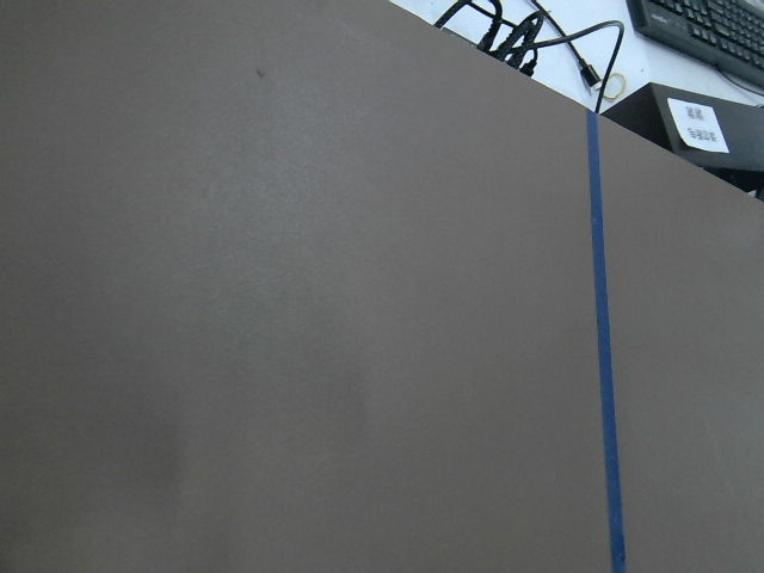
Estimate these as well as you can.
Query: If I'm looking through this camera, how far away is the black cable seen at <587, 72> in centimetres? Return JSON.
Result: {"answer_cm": 50.4}
